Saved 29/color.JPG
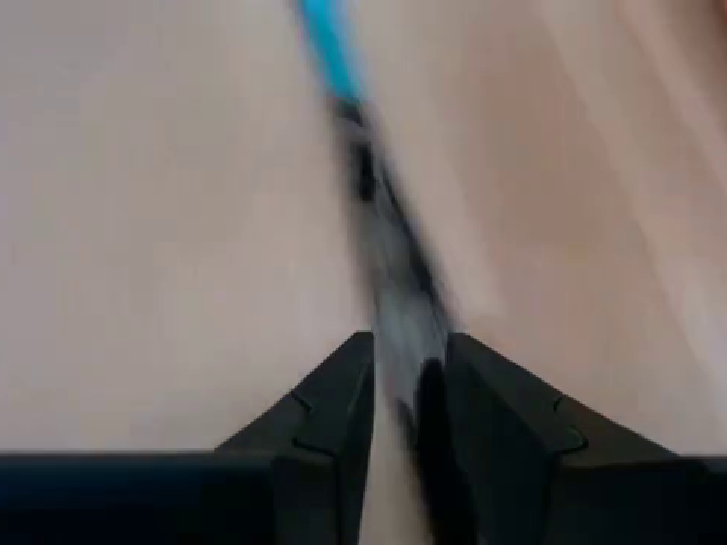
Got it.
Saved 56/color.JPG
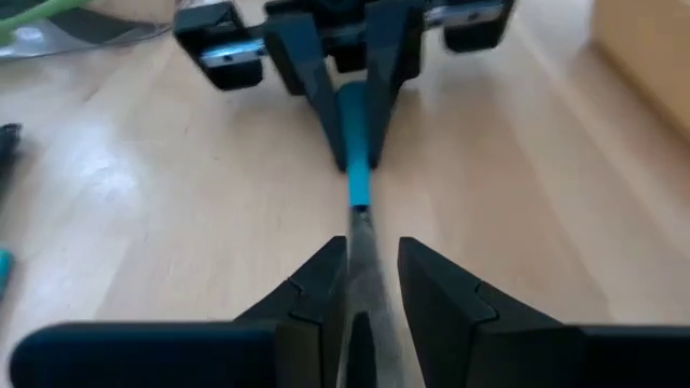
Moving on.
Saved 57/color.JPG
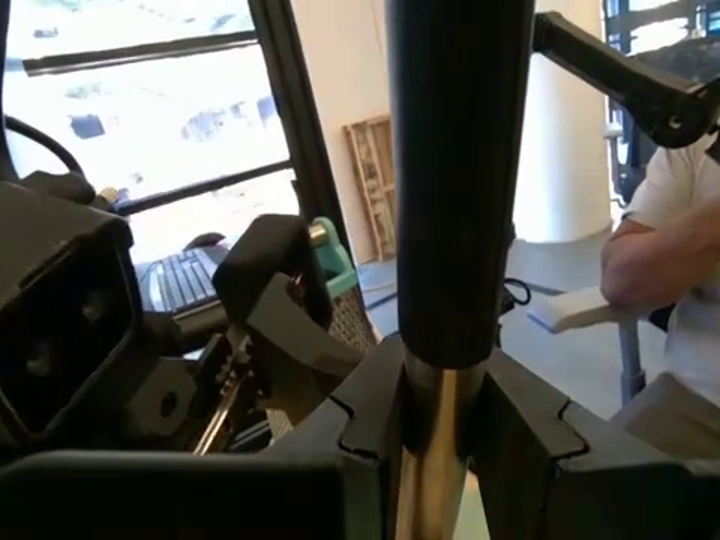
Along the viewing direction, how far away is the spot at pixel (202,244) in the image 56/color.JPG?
157mm

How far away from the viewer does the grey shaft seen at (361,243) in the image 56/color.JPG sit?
144mm

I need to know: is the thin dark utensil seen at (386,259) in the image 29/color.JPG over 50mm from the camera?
Yep

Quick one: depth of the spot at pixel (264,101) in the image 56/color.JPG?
228mm

